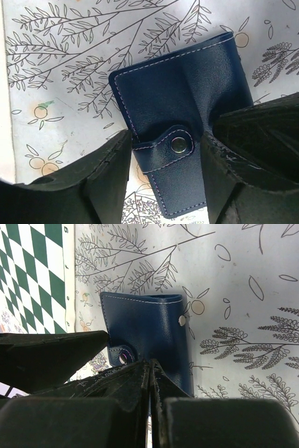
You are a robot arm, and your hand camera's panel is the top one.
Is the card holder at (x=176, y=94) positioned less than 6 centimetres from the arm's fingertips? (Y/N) Y
